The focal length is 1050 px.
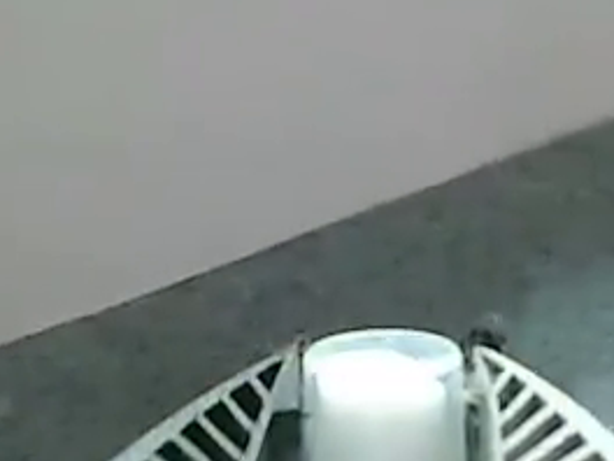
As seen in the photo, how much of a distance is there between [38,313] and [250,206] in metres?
0.118

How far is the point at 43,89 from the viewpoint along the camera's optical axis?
45.0cm

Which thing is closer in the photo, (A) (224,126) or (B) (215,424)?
(B) (215,424)

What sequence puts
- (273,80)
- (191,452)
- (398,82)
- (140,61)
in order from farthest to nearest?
(398,82), (273,80), (140,61), (191,452)

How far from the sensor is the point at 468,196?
23.62 inches

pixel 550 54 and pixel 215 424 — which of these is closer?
pixel 215 424

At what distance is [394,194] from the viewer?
0.596 m

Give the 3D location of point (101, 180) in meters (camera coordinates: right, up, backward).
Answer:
(-0.095, 0.023, -0.492)

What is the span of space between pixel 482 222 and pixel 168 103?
19.6 cm

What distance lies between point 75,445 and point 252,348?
3.74 inches

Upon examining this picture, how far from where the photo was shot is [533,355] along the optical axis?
0.504 m

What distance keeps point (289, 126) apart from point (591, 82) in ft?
0.686

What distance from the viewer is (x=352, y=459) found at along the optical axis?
12.8 cm

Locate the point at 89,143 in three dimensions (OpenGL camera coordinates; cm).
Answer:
(-9.8, 3.9, -47.7)

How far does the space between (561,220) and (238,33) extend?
217mm

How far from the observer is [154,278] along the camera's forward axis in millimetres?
544

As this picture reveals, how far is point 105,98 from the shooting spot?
0.467 m

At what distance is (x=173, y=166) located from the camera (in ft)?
1.667

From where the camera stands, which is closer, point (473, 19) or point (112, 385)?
point (112, 385)

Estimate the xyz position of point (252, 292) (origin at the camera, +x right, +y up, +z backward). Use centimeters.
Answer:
(-2.8, -3.2, -54.5)

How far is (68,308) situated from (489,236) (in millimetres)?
226

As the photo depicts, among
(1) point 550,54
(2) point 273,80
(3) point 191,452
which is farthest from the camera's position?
(1) point 550,54

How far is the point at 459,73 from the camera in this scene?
567 millimetres
